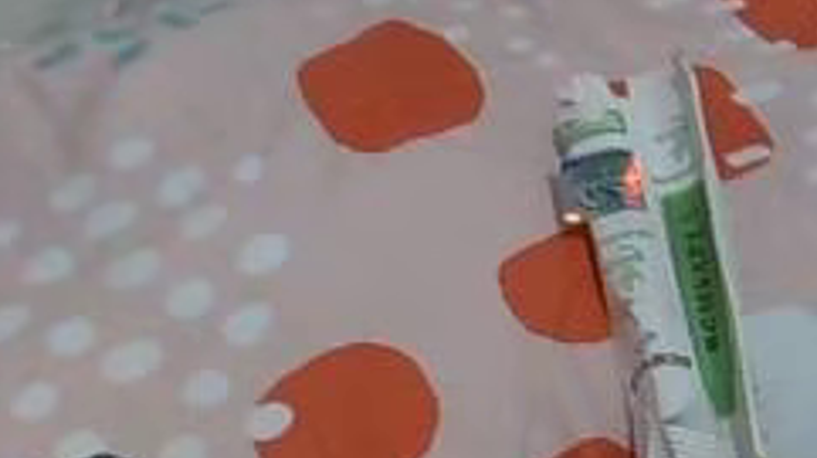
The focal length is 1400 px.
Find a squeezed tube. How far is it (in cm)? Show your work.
Pixel: (669, 279)
Endpoints: (608, 303), (734, 276)
Size in pixels = sqrt((734 - 608)^2 + (303 - 276)^2) = 129 px
Real size ≈ 3.5 cm
Depth = focal length * real size / size in pixels = 1400 * 3.5 / 129 = 38.0 cm
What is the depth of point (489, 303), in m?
0.387
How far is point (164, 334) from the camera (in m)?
0.385
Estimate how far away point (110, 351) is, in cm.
38.3
